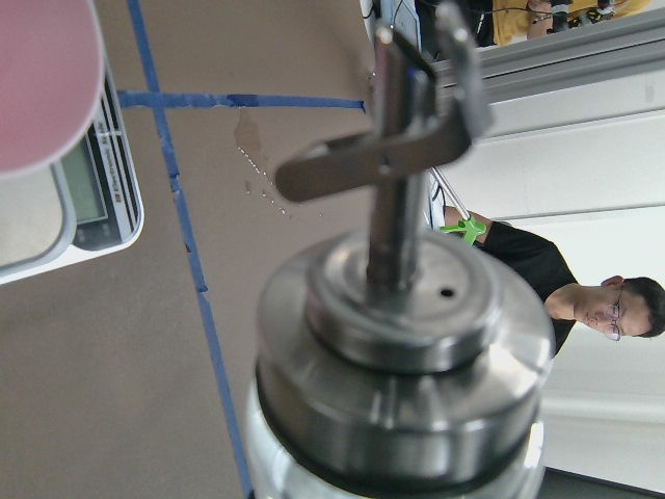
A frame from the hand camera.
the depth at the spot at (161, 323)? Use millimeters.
about 295 millimeters

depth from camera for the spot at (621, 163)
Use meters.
about 2.183 meters

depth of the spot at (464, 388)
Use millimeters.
about 113 millimeters

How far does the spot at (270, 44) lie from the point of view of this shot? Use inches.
about 16.9 inches

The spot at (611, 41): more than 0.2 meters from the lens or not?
yep

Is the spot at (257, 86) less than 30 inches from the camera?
yep

